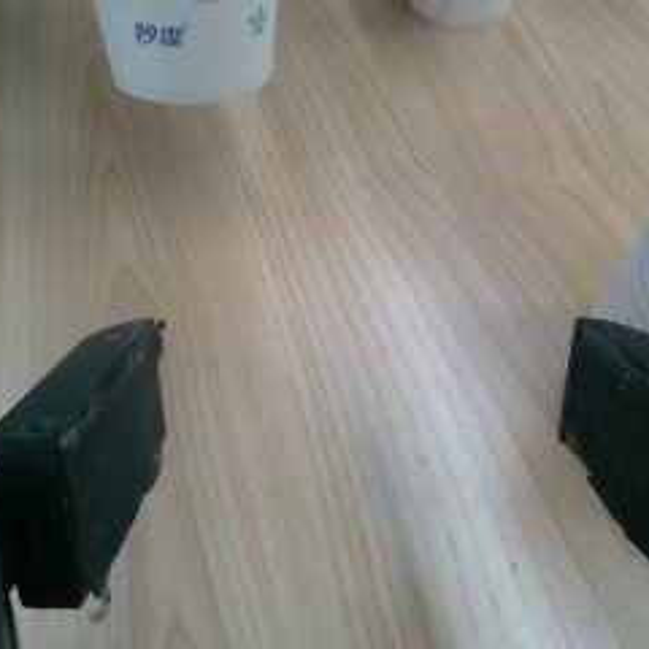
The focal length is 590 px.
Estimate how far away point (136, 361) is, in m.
0.088
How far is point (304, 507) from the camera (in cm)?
17.6
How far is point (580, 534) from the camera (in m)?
0.168
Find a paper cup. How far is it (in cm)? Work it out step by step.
Pixel: (187, 47)
Edge pixels: (109, 52), (271, 52)
Span in pixels = 271 − 109 = 162 px
Real span ≈ 5.3 cm
Depth = focal length × real span / span in pixels = 590 × 5.3 / 162 = 19.3 cm
